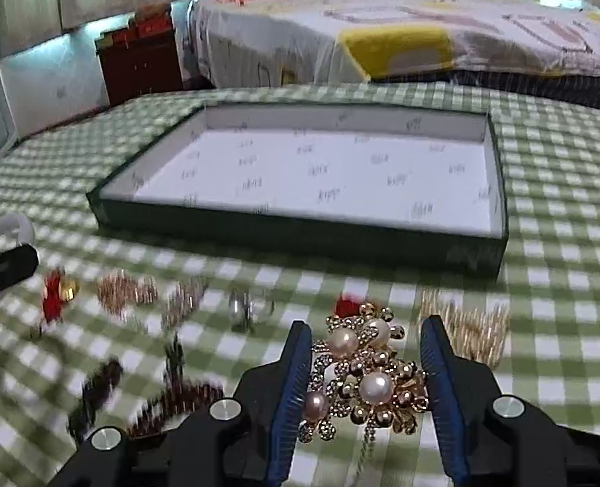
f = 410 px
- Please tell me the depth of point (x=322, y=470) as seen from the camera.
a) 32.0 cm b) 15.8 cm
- b
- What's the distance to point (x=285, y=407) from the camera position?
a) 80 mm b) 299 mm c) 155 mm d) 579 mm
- a
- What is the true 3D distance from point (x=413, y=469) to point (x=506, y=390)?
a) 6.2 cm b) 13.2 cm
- a
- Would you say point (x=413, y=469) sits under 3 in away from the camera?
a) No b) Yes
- a
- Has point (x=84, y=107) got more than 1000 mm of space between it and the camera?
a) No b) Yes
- b
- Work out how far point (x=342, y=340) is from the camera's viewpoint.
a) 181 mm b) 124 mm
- b
